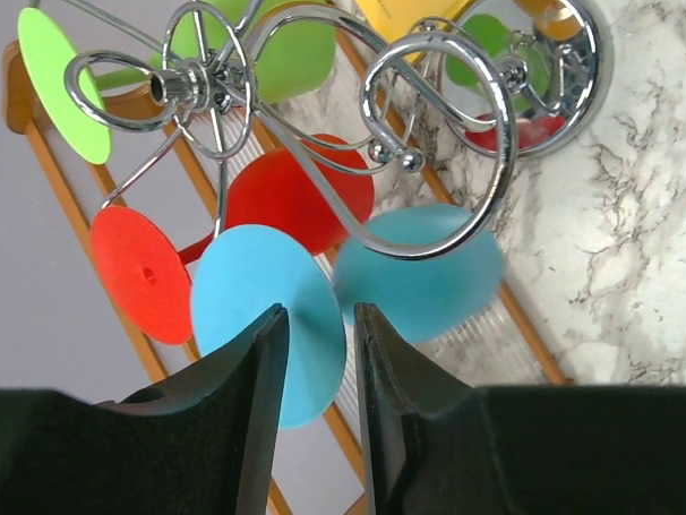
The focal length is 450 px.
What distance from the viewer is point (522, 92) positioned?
14.74 inches

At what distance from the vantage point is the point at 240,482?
86mm

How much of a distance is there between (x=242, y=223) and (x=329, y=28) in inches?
5.73

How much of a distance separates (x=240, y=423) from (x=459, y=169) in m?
0.41

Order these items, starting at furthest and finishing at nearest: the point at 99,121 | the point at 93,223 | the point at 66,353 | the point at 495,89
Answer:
the point at 66,353, the point at 93,223, the point at 99,121, the point at 495,89

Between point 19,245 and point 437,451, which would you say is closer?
point 437,451

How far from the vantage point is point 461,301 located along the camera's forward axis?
0.23m

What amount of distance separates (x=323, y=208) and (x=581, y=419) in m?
0.27

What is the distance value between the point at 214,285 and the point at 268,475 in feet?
0.24

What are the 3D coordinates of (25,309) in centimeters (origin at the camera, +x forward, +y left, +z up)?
(54.0, 39.1, -6.4)

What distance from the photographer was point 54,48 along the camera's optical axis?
20.4 cm

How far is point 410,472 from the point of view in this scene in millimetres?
56

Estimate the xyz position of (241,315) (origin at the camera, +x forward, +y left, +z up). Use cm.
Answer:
(16.1, 3.7, -2.1)

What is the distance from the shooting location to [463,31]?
0.39m

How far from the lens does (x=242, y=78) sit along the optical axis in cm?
16.7

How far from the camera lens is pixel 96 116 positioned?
0.455 feet

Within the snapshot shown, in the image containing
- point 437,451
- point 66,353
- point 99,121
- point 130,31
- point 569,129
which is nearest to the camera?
point 437,451

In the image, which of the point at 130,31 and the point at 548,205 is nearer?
the point at 130,31

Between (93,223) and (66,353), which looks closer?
(93,223)

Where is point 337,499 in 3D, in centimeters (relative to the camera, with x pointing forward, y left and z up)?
(44.6, 0.5, -24.5)

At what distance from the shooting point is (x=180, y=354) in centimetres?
36.5

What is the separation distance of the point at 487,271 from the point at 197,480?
8.40 inches
